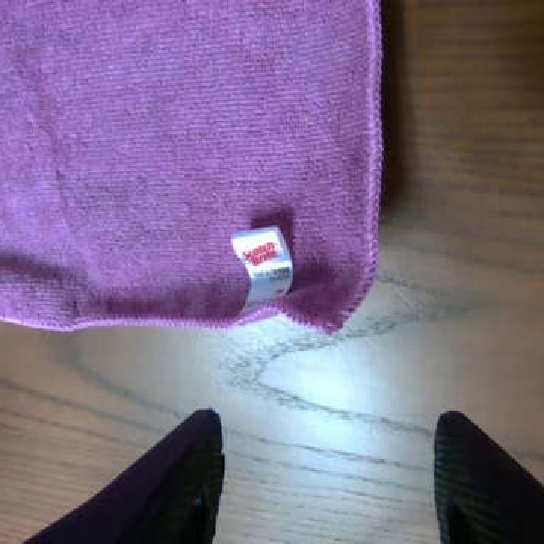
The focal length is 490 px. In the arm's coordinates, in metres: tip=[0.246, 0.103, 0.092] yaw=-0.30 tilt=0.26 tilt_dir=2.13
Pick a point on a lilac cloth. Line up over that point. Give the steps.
Lilac cloth: pixel (82, 135)
Going straight down, the gripper lands at: (378, 290)
Offset right in the picture ~ -0.125 m
Offset up in the picture ~ 0.060 m
Picture right, in the arm's axes = (cos(yaw), sin(yaw)) = (cos(-0.30), sin(-0.30)) = (0.955, -0.296)
Picture up, in the arm's axes = (-sin(yaw), cos(yaw)) = (0.296, 0.955)
Move = offset right * picture right + offset up * picture up = -0.125 * (0.955, -0.296) + 0.060 * (0.296, 0.955) = (-0.102, 0.094) m
New position = tip + move = (0.246, 0.103) + (-0.102, 0.094) = (0.144, 0.197) m
Distance to move = sqrt((-0.102)**2 + 0.094**2) = 0.139 m
Lined up before the move (within 0.02 m)? 0.139 >= 0.02, so no
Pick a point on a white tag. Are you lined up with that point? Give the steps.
White tag: pixel (260, 247)
Going straight down, the gripper lands at: (378, 290)
Offset right in the picture ~ -0.044 m
Offset up in the picture ~ 0.018 m
Picture right, in the arm's axes = (cos(yaw), sin(yaw)) = (cos(-0.30), sin(-0.30)) = (0.955, -0.296)
Picture up, in the arm's axes = (-sin(yaw), cos(yaw)) = (0.296, 0.955)
Move = offset right * picture right + offset up * picture up = -0.044 * (0.955, -0.296) + 0.018 * (0.296, 0.955) = (-0.037, 0.030) m
New position = tip + move = (0.246, 0.103) + (-0.037, 0.030) = (0.209, 0.133) m
Distance to move = sqrt((-0.037)**2 + 0.030**2) = 0.048 m
Lined up (within 0.02 m)? 0.048 >= 0.02, so no
